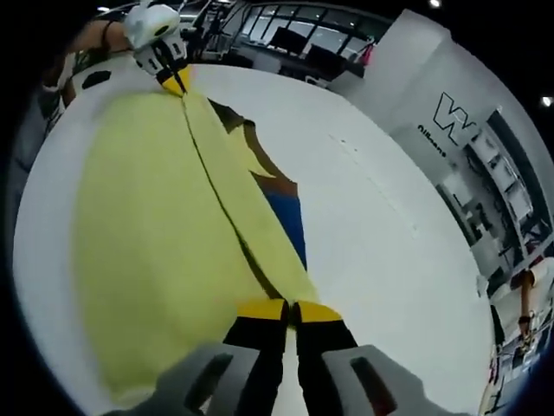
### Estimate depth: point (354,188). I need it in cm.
Looks like 25.7 centimeters.

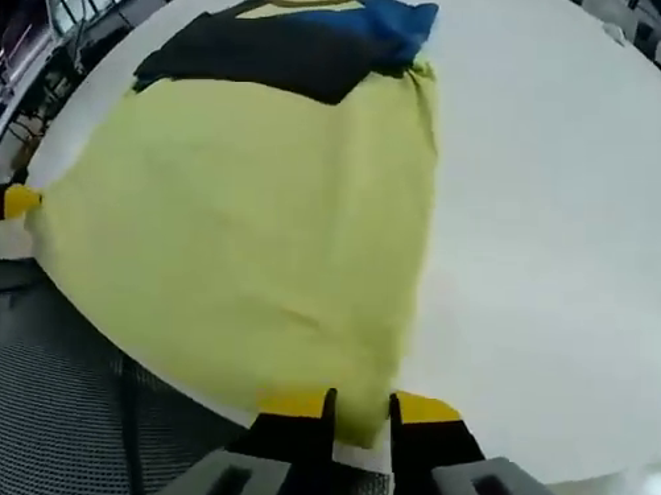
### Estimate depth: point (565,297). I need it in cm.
Looks like 11.5 centimeters.

